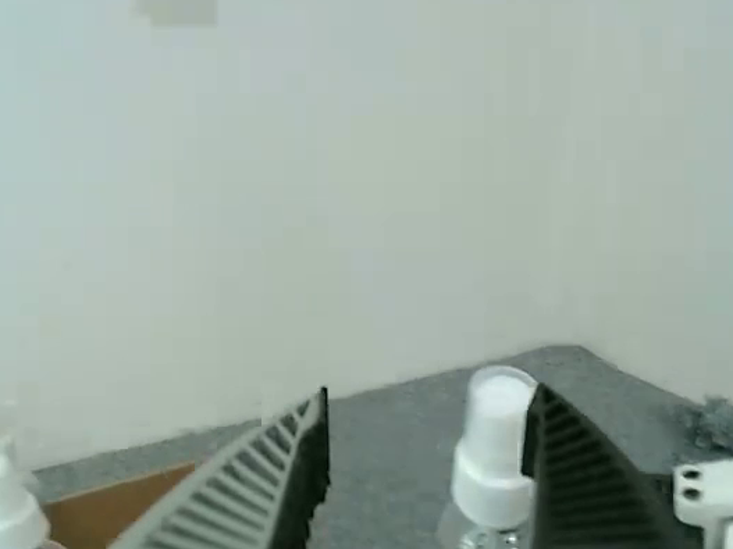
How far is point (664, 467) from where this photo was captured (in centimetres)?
57.8

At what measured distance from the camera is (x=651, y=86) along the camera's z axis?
2.383 feet

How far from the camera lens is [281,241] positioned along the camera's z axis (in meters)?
0.586

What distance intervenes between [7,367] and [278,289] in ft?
0.741

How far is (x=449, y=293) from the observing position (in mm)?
731

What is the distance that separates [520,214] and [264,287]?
0.343m

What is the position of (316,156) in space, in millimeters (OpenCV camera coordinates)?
(-46, -108, 583)

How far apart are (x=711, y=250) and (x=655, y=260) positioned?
69 mm

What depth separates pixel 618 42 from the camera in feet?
2.468

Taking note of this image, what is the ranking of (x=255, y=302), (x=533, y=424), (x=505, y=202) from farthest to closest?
(x=505, y=202) > (x=255, y=302) > (x=533, y=424)

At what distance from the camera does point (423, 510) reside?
1.615 feet

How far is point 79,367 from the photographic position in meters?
0.514

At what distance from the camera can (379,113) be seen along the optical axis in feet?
1.998

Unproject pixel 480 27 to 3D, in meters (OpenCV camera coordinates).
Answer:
(0.117, -0.253, 0.648)

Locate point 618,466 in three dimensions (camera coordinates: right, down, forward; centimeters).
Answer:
(3.9, 3.0, 9.5)

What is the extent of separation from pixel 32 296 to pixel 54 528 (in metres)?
0.176

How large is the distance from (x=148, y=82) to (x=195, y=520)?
0.458 m

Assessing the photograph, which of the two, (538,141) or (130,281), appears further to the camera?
(538,141)

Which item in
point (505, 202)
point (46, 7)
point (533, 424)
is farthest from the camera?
point (505, 202)

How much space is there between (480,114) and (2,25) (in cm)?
44.3

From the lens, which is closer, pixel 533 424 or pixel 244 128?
pixel 533 424

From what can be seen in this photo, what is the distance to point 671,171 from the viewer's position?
2.368 feet

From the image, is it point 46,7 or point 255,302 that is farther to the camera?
point 255,302
